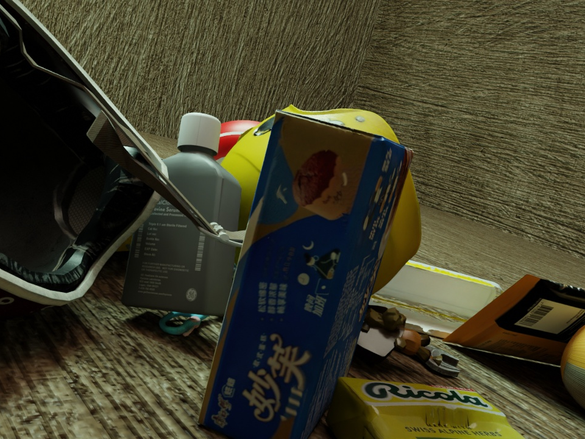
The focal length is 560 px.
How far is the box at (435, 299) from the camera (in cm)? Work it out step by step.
Endpoints: (370, 303), (500, 288)
Physical span ≈ 16.4 cm
Span in pixels = √((500 − 370)² + (303 − 288)²) = 131 px
Distance = focal length × physical span ÷ span in pixels = 560 × 16.4 ÷ 131 = 70.1 cm
